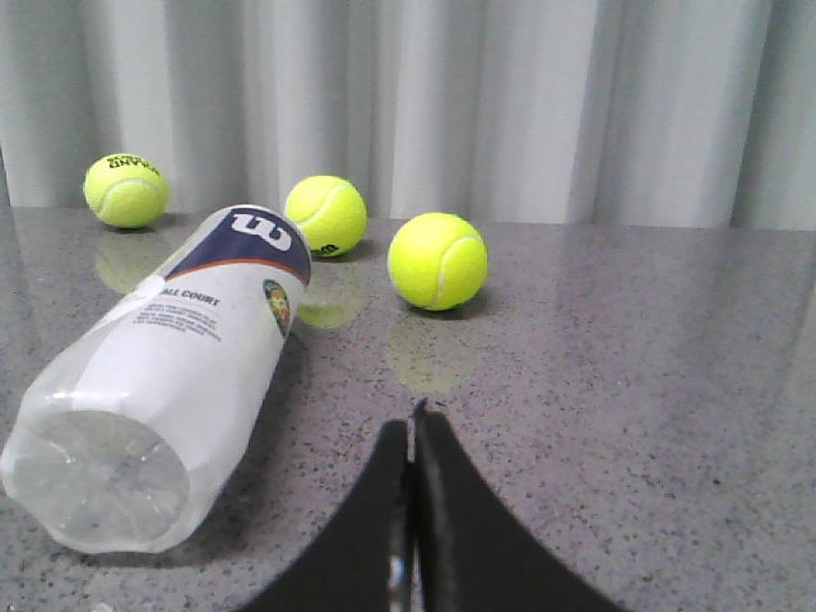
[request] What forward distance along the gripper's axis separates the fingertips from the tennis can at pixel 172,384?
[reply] Close to 8.3 cm.
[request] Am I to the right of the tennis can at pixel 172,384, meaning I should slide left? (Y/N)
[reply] Y.
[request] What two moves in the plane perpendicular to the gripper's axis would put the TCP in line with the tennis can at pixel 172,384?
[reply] It's 7.9 cm left and 2.9 cm down in the gripper's frame.
